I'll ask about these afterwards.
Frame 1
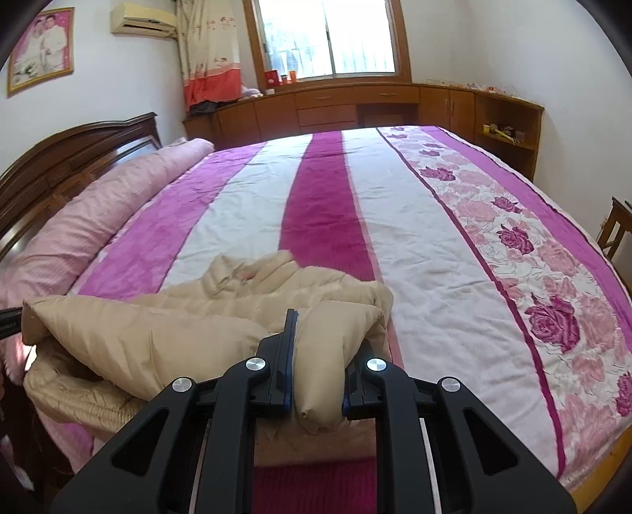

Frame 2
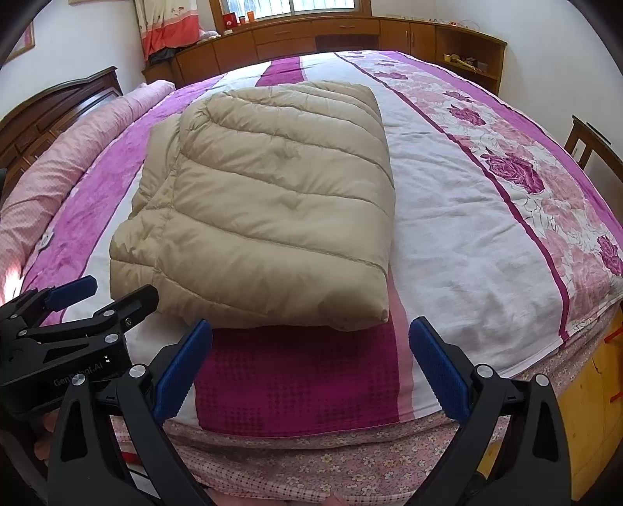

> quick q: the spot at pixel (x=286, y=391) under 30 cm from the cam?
yes
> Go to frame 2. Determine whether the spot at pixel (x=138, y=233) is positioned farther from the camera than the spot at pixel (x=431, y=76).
no
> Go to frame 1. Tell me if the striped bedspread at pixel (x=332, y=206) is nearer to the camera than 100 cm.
yes
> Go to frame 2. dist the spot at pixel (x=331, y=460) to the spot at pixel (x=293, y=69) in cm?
Roughly 114.9 cm.
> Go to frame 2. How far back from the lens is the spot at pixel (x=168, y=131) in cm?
Around 20.8 cm.
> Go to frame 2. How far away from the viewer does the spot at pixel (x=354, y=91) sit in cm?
Close to 25.3 cm.
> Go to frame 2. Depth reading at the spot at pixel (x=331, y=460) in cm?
Its depth is about 14.2 cm.
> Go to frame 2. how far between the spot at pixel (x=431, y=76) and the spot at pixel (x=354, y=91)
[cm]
Approximately 67.1 cm.
